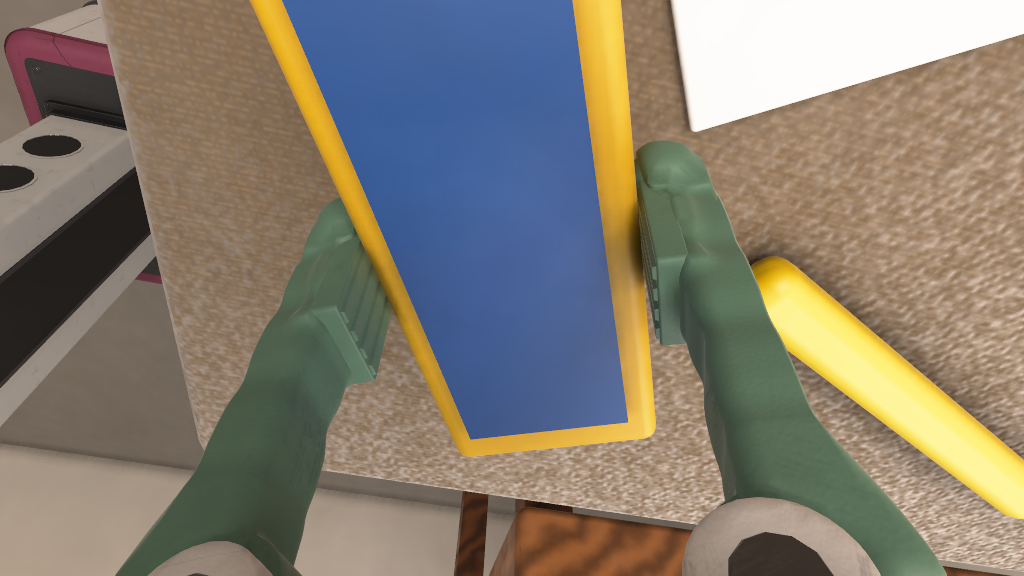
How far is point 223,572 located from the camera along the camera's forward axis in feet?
0.211

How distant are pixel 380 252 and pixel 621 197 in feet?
0.171

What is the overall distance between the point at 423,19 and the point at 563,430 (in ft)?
0.366

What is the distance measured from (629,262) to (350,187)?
0.060 metres

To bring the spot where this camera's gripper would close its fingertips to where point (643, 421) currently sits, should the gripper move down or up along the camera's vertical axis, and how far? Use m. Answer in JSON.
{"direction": "down", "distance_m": 0.052}

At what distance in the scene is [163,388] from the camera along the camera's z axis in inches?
56.74

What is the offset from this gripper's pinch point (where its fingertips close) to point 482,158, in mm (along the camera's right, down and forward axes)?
(-4, -9, -34)

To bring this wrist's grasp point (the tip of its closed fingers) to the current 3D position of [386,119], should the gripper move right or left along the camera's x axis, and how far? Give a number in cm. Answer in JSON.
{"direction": "left", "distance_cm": 2.1}

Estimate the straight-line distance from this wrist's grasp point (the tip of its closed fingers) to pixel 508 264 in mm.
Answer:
22

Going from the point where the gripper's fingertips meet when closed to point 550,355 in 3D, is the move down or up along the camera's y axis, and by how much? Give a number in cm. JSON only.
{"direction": "down", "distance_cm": 3.1}

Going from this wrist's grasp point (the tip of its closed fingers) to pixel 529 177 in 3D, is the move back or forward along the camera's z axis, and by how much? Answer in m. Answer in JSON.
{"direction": "back", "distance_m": 0.032}

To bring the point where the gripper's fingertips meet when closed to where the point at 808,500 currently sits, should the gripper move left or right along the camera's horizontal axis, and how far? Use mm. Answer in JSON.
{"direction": "right", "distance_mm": 33}

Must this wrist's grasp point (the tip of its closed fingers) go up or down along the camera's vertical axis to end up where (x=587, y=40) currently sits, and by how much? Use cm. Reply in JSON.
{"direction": "up", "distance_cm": 2.6}

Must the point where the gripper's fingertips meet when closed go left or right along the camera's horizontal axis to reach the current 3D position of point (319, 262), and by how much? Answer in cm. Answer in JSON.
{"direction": "left", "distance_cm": 4.1}

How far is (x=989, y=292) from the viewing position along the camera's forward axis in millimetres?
238

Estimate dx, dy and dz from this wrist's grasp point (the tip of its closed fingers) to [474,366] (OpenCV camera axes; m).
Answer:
(-0.008, 0.035, 0.001)

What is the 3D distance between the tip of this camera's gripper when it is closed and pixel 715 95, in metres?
0.098

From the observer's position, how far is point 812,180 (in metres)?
0.207

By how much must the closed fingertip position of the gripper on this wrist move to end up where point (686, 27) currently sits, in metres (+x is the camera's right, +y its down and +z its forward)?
(0.055, -0.066, 0.036)

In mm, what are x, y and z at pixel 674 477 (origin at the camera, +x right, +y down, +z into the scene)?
(99, 115, 333)
